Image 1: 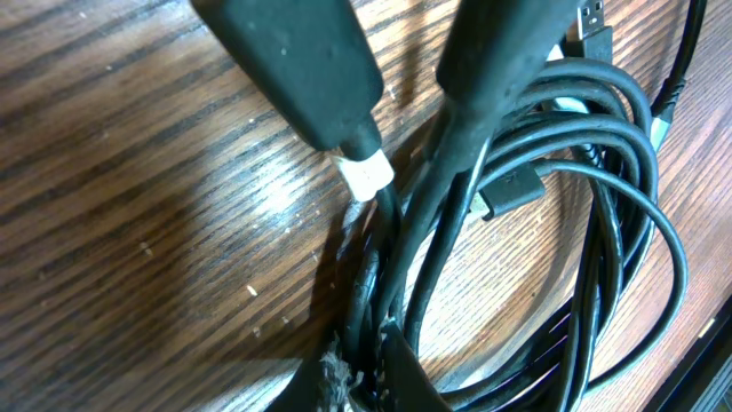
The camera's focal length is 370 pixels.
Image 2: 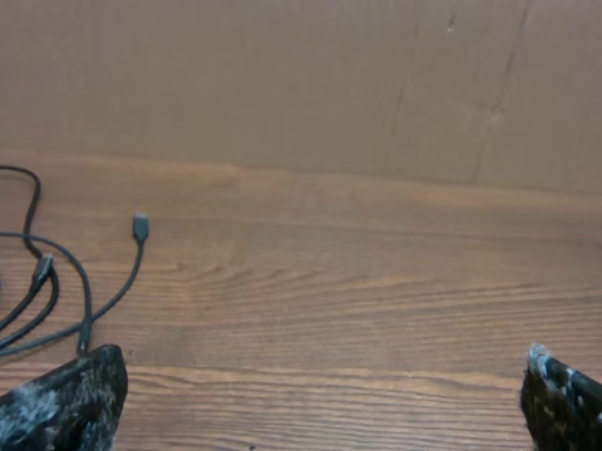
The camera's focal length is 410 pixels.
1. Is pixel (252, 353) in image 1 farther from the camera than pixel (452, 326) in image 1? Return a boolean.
False
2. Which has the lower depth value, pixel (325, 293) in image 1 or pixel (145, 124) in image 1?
Pixel (145, 124) in image 1
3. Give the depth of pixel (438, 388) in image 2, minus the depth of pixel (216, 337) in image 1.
21.0 cm
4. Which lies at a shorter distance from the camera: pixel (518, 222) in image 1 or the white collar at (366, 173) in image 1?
The white collar at (366, 173) in image 1
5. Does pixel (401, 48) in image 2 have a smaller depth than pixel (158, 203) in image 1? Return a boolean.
False
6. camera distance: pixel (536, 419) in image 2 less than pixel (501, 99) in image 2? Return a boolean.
True
